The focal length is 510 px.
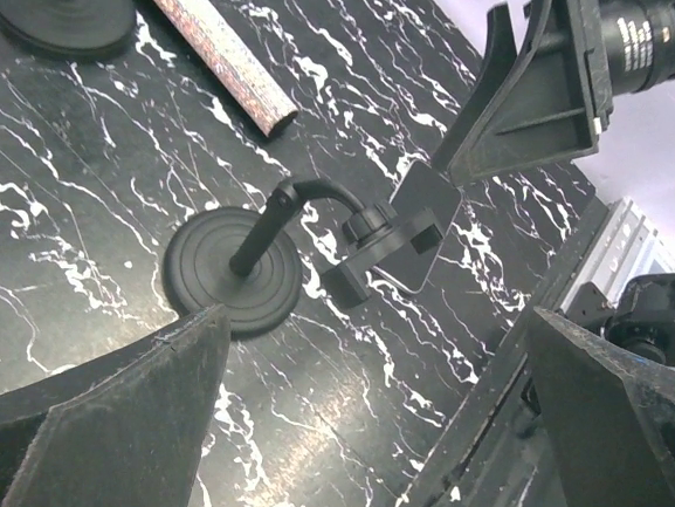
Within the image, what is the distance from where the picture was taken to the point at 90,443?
83 millimetres

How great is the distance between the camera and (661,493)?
74 mm

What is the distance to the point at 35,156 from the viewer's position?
402 mm

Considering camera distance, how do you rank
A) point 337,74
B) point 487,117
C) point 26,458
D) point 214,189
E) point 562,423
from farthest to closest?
point 337,74 → point 214,189 → point 487,117 → point 562,423 → point 26,458

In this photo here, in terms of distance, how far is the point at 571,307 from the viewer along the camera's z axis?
0.584 m

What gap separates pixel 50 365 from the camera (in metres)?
0.356

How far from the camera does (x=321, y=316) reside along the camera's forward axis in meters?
0.449

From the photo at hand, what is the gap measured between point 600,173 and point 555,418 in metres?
0.683

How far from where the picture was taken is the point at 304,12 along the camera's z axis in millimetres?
576

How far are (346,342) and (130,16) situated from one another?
346mm

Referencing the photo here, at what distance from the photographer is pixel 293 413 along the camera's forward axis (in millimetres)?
409

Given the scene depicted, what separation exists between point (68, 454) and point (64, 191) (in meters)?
0.372

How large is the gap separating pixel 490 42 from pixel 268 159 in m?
0.228

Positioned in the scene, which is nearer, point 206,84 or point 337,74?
point 206,84

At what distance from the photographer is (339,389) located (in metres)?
0.432

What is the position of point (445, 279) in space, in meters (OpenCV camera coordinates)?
(0.113, 0.027, 0.521)

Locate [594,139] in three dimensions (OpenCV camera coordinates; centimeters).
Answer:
(13.9, -6.1, 26.1)

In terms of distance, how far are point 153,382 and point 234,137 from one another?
40.2 cm

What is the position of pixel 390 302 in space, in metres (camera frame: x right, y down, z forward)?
(0.051, 0.047, 0.483)

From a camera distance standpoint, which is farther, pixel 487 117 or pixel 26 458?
pixel 487 117

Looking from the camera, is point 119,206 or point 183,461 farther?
point 119,206

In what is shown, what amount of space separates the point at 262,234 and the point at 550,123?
0.193m

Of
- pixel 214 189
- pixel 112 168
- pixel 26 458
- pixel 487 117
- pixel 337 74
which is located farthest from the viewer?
pixel 337 74
